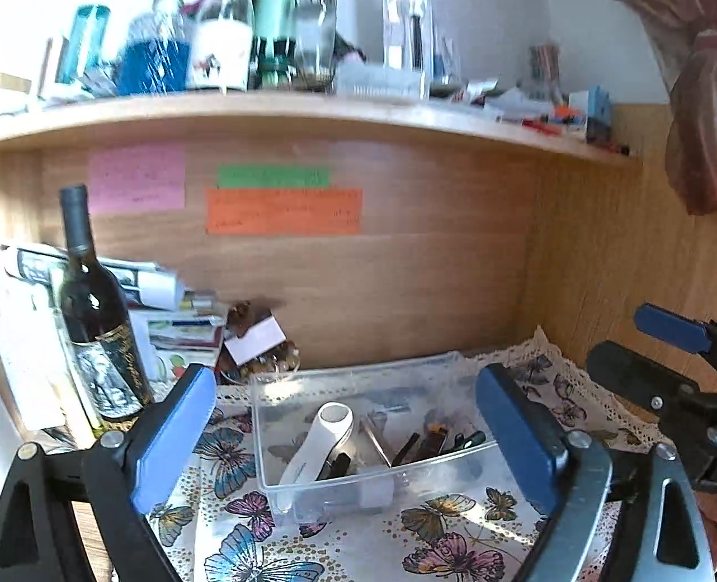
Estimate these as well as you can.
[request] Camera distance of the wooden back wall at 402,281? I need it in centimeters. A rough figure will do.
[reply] 51
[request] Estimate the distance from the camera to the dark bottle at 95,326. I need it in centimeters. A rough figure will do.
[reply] 23
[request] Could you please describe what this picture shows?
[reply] The picture shows a robotic gripper in front of a wooden shelving unit, where a transparent container of small items rests on a butterfly-patterned cloth near a dark bottle, beneath a shelf crowded with bottles and other objects.
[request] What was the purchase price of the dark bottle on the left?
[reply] The photo cannot show its price.
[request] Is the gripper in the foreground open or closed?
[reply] The gripper is open.
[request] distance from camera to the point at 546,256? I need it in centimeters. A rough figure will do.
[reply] 51
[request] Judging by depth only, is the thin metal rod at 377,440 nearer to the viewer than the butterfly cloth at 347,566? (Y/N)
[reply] N
